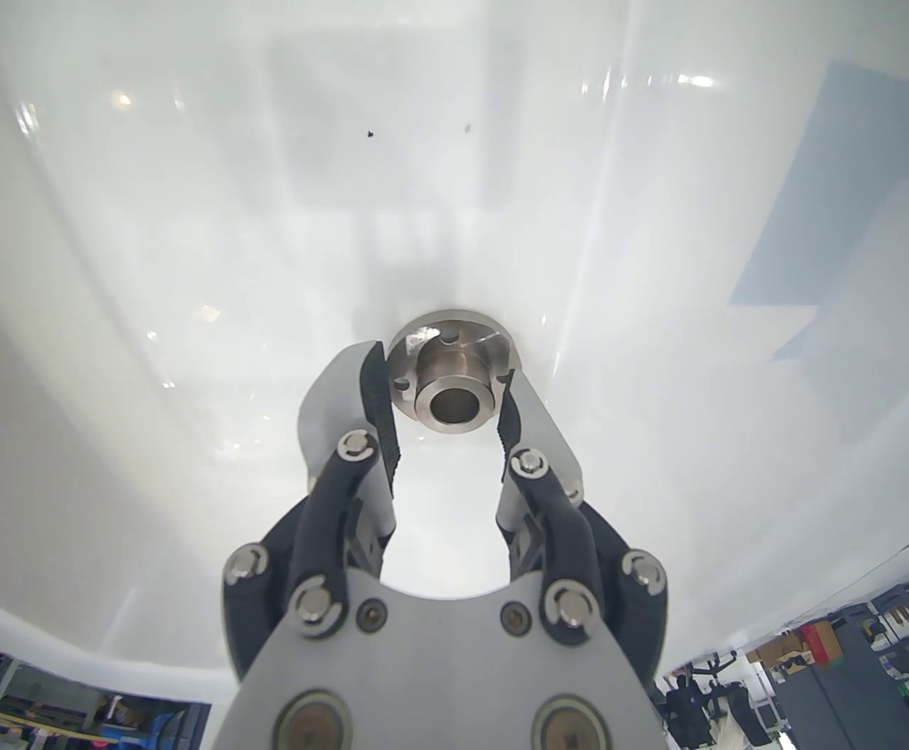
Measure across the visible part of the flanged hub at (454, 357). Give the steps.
Real size ≈ 4.7 cm
Endpoints: (421, 422), (478, 313)
Apparent size = sqrt((478 - 421)^2 + (422 - 313)^2) = 123 px
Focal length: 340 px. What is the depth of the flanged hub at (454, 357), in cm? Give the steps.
Depth = focal length * real size / apparent size = 340 * 4.7 / 123 = 13.0 cm
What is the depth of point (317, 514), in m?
0.074
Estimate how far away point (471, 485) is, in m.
0.199
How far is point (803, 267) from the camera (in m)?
0.121
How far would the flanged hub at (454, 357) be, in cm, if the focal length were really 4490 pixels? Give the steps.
Depth = focal length * real size / apparent size = 4490 * 4.7 / 123 = 171.6 cm
